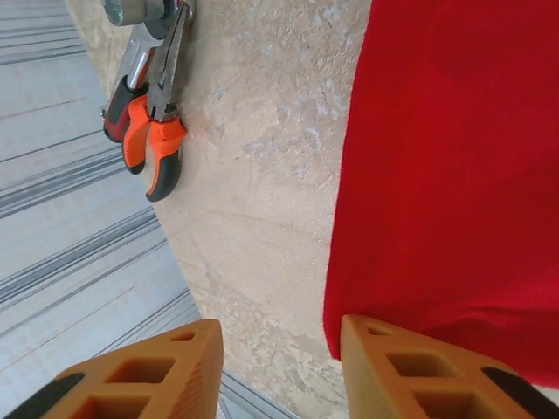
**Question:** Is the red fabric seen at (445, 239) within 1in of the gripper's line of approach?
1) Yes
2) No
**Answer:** 2

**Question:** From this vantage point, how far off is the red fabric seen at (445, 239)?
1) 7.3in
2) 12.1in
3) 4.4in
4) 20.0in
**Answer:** 3

